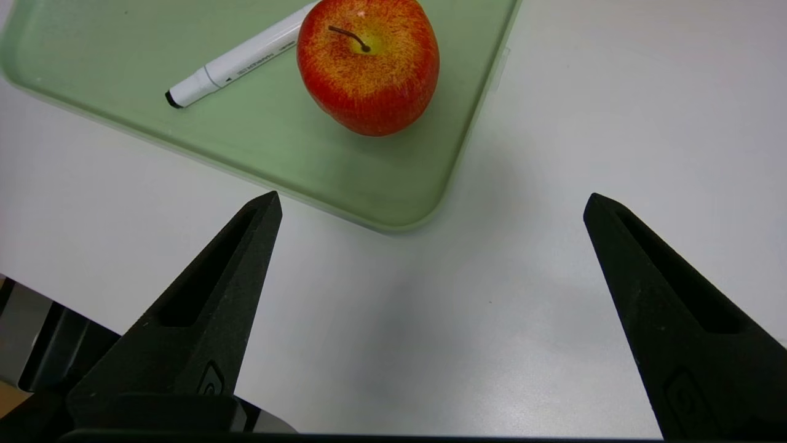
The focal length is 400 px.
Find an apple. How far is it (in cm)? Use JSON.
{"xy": [367, 42], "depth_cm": 20.8}
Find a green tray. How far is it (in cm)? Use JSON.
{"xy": [96, 53], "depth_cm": 31.4}
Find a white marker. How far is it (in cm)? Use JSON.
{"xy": [274, 40], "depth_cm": 27.2}
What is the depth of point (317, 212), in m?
0.273
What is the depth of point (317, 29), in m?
0.204
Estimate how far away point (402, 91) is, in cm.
20.4
